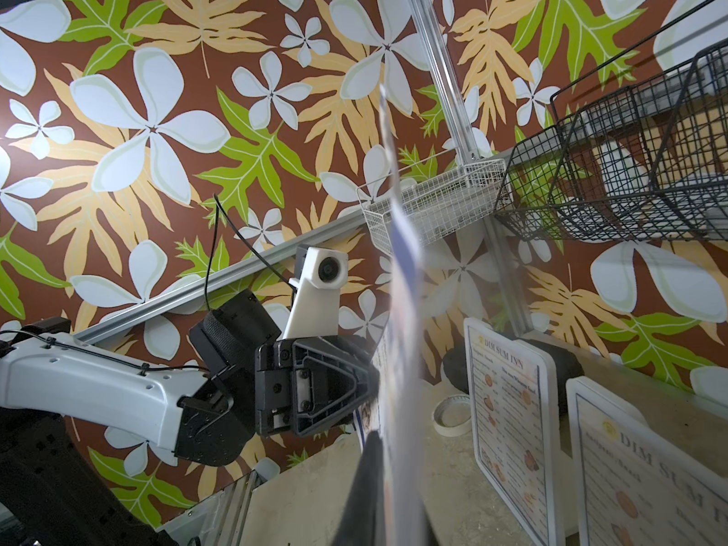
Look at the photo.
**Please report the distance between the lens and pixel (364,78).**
The camera is 670 millimetres from pixel (364,78).

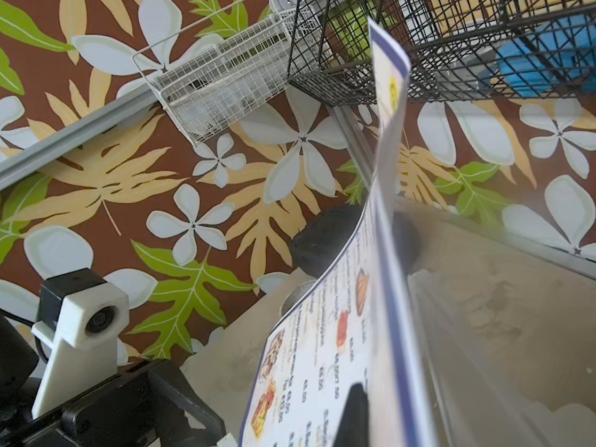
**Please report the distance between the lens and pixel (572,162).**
The camera is 348 millimetres from pixel (572,162).

